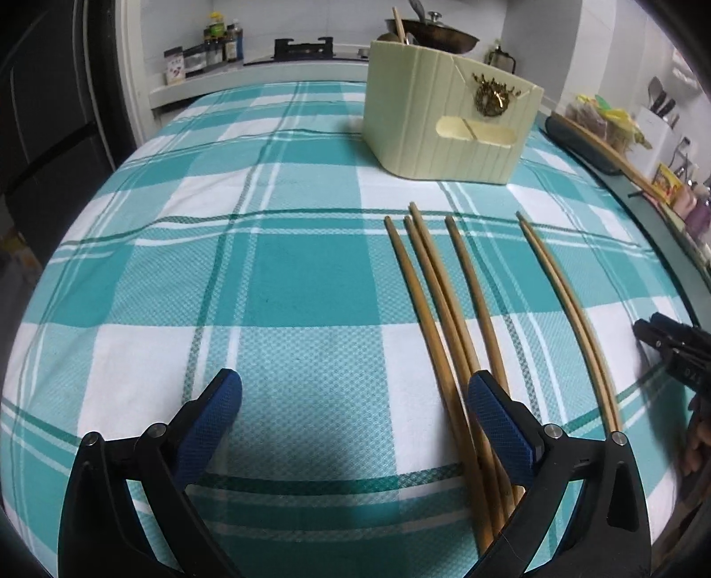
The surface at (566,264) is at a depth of 0.188 m.
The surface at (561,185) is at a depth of 0.298 m.
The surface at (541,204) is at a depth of 0.247 m.
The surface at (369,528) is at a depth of 0.082 m.
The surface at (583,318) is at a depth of 0.150 m.
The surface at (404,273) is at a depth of 0.164 m.
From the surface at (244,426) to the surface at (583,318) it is 0.229 m.
